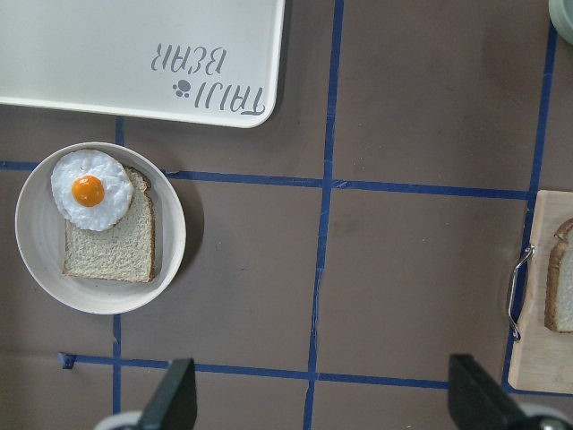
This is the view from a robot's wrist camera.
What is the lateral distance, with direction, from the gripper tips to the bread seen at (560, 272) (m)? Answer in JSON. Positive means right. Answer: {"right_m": 0.287}
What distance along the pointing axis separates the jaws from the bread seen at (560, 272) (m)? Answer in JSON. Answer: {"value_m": 0.297}
